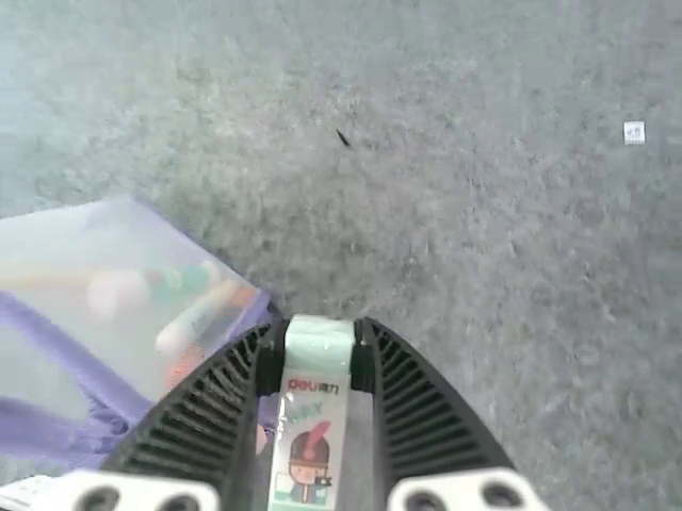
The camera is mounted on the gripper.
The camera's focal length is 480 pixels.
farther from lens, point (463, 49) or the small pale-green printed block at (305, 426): point (463, 49)
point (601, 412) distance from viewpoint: 0.287 m
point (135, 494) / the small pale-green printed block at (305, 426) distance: 0.058 m
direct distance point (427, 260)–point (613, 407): 0.139 m
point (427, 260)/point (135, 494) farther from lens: point (427, 260)
